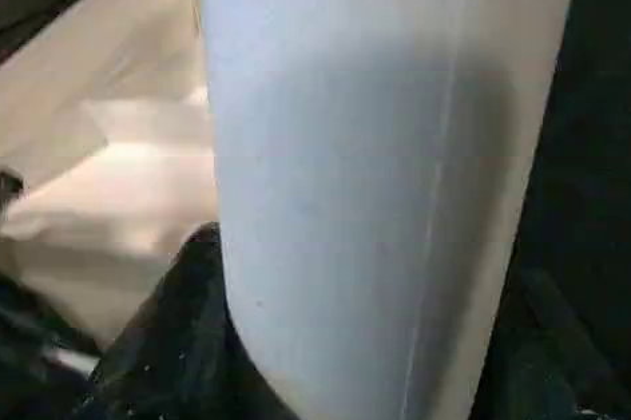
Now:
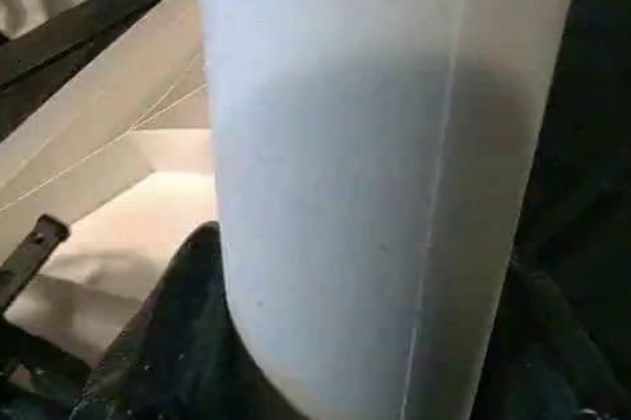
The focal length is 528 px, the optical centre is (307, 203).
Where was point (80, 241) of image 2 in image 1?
[34, 206]
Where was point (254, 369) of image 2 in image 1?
on the gripper
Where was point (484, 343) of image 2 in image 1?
on the gripper
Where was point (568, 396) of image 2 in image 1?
on the gripper
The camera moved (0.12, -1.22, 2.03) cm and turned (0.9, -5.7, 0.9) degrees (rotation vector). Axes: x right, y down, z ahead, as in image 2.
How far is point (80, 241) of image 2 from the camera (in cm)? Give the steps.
Same point in image 1: (34, 206)
Lens distortion: small
Corrected for the turn = (34, 206) rotated by (-0.9, 5.7, -0.9) degrees = (98, 218)
Disparity in y = 218 - 241 = -23 px
Pixels from centre = 218 - 203 = 15 px
Depth = (focal length · move down - pixels from centre · move ahead) / disparity = (528 · (-1.22) - 15 · 2.03) / (-23) = (-644.16 - 30.45) / (-23) = -674.61 / (-23) = 29.3 cm
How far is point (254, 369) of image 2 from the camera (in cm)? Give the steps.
Same point in image 1: it moves with the camera, so can't triangulate
Depth ≈ 6.8 cm
